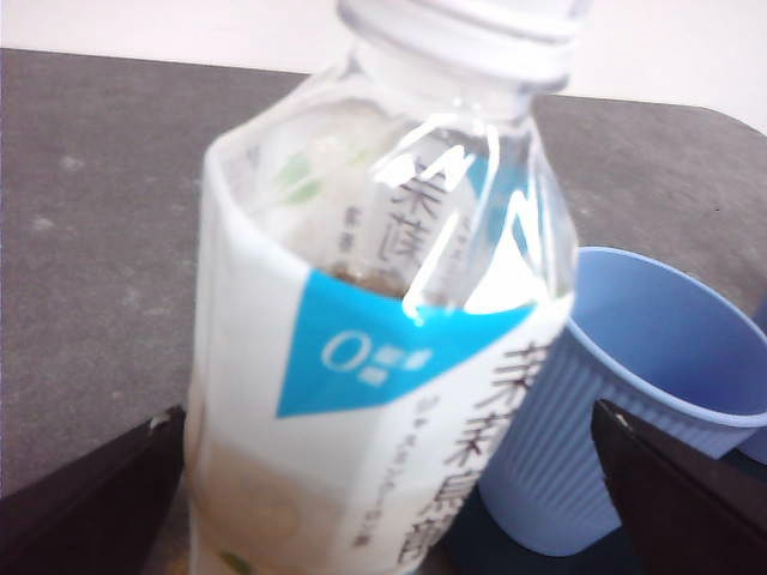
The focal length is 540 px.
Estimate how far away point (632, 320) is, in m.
0.228
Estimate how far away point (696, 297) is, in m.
0.215
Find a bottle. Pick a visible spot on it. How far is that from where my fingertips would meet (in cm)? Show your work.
Where the fingertips would meet: pixel (396, 418), depth ≈ 12.3 cm
Bottle: pixel (387, 236), depth ≈ 8.5 cm
Forward = object depth − fingertip depth = 8.5 − 12.3 = -3.8 cm
Right of the fingertips ≈ -0.2 cm
Down from the fingertips ≈ -3.8 cm
Total distance = √(forward² + right² + down²) = √((-3.8)² + (-0.2)² + (-3.8)²) = 5.4 cm
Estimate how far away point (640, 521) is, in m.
0.102
